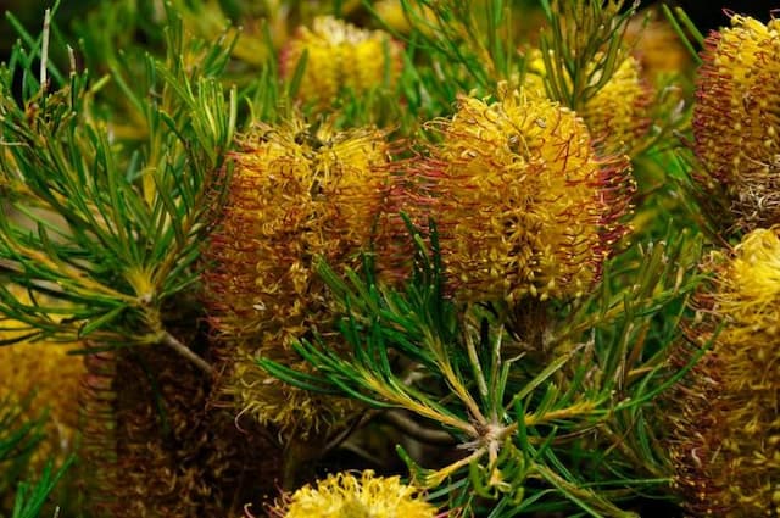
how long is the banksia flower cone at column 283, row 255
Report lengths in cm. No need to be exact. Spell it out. ten centimetres
